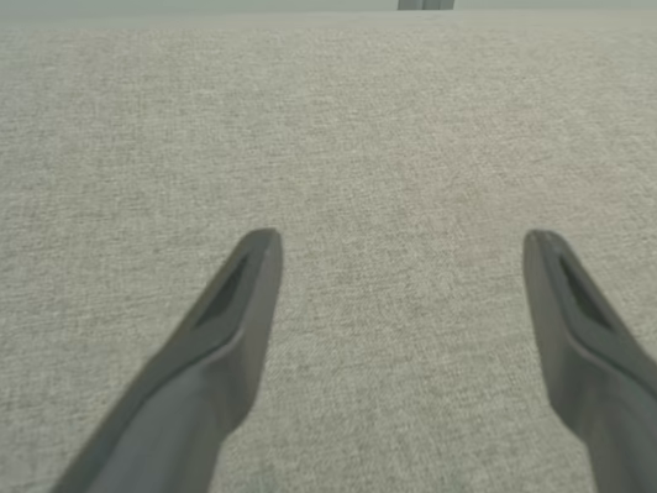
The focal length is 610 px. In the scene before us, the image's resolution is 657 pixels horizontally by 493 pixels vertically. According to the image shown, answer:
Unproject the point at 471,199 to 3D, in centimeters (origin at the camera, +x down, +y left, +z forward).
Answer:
(-1.8, -5.4, 21.8)

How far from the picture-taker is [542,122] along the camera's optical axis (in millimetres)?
259

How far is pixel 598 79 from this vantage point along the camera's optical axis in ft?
0.973

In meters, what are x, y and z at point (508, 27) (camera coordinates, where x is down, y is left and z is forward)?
(-0.136, -0.112, 0.357)

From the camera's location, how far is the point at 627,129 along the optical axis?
0.259 metres

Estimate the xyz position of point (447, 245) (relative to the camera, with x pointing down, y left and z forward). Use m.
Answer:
(-0.001, -0.041, 0.201)

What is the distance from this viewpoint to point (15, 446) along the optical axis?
151 mm

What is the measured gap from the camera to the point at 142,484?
2.71 inches

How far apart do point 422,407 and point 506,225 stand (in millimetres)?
80

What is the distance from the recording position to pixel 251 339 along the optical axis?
0.088m

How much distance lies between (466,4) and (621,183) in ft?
1.782

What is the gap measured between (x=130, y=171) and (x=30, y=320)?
0.229ft

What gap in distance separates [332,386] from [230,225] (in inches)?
2.76

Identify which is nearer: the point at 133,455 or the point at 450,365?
the point at 133,455

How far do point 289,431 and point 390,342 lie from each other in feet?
0.125

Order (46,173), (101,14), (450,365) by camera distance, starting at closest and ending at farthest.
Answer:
(450,365) < (46,173) < (101,14)

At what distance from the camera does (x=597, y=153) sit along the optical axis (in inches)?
9.56

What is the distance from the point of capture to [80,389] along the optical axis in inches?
6.38

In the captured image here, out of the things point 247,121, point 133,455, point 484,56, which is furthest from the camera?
point 484,56

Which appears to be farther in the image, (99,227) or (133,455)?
(99,227)

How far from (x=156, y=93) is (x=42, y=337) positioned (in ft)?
0.441

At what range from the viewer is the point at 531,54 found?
321mm
